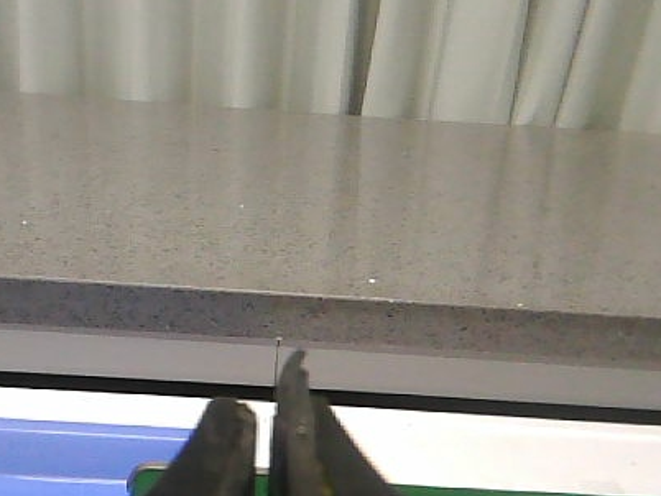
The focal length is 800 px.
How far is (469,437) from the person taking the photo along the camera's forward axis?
61.9cm

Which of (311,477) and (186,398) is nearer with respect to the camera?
(311,477)

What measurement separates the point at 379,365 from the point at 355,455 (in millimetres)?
534

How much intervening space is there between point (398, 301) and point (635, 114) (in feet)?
2.545

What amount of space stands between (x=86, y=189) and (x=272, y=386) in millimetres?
299

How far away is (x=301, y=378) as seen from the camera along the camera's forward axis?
0.125 meters

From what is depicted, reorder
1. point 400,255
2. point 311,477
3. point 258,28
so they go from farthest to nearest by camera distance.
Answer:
point 258,28 > point 400,255 > point 311,477

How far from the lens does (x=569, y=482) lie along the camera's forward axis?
0.577m

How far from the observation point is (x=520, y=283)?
0.662 meters

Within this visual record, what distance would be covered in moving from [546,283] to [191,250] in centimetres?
29.0

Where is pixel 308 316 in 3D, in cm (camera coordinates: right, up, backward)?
(-1.7, -5.1, -60.6)

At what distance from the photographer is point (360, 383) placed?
2.075 feet

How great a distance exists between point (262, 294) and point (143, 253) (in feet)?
0.377

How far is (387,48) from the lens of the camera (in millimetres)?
1145

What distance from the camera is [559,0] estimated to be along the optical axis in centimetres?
112.1

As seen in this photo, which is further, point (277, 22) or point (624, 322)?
point (277, 22)

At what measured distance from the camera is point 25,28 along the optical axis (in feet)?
3.613

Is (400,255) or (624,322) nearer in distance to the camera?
(624,322)

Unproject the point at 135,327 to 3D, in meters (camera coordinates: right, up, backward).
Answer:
(-0.148, -0.061, -0.602)

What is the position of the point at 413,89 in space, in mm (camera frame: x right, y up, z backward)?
(120, 230, -1190)

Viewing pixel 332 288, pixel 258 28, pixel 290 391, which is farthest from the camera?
pixel 258 28

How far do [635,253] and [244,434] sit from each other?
2.320ft

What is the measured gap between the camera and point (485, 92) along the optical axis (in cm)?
116.6
